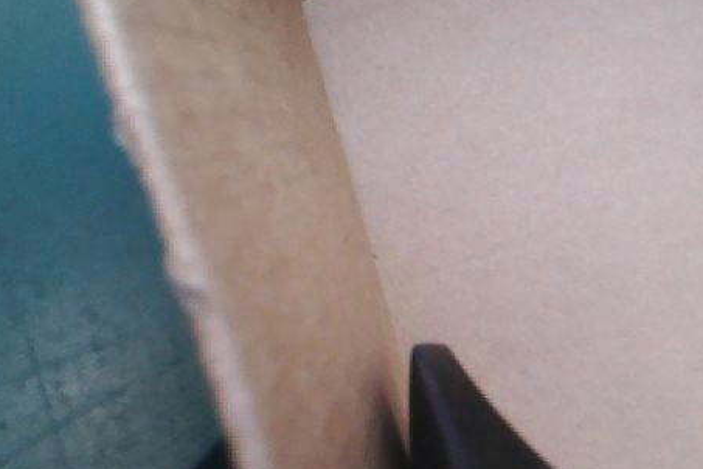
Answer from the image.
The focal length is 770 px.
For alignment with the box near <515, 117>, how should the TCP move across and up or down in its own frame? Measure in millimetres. Move 31 millimetres to the right and 33 millimetres up.
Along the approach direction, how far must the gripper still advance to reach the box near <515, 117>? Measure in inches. That'd be 2.0 inches.
